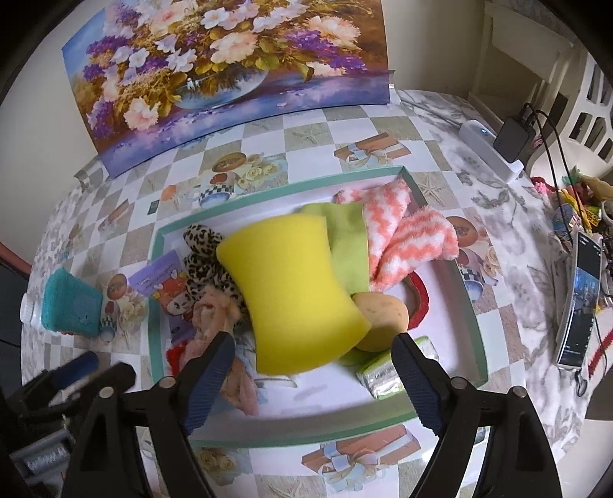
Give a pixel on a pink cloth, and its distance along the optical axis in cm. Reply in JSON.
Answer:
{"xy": [215, 318], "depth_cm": 14.0}

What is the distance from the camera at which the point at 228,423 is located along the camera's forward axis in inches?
6.85

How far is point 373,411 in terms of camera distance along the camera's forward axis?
0.17 metres

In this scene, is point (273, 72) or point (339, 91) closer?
point (273, 72)

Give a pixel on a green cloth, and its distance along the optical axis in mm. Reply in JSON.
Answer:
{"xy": [349, 245], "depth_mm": 168}

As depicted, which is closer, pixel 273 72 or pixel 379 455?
pixel 379 455

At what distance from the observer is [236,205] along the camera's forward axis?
0.23m

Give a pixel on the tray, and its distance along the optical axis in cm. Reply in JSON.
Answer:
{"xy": [469, 307], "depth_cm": 16.5}

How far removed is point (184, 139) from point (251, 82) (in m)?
0.16

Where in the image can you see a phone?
(579, 299)

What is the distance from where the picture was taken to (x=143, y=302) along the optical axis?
233 mm

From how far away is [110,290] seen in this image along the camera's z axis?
0.811 ft

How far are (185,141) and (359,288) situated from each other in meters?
0.40

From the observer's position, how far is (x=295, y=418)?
6.77 inches

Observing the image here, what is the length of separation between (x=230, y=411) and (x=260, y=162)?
29.3 centimetres

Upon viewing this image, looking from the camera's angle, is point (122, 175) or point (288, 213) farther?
point (122, 175)

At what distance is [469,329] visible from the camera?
0.17 m

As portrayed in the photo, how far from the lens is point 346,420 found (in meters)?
0.17

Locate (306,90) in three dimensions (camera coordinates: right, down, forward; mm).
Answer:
(-6, -289, 300)

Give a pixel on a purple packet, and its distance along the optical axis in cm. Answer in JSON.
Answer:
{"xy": [161, 276], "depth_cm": 19.5}

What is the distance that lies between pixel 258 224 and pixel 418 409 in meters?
0.13

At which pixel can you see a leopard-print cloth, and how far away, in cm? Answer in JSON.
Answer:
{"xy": [203, 261], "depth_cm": 17.6}

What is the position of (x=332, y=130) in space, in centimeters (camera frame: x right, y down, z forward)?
(3.2, -19.9, 29.5)
